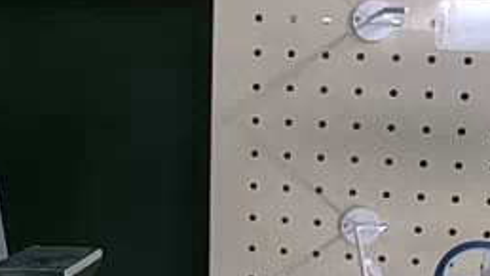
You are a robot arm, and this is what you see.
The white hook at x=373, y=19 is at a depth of 13.2 in.
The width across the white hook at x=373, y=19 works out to 1.5 in.
